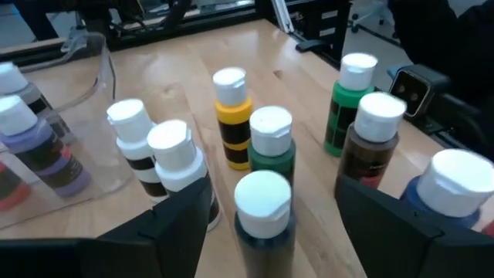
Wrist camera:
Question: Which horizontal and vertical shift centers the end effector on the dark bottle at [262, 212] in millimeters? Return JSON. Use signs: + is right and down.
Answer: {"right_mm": -4, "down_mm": 13}

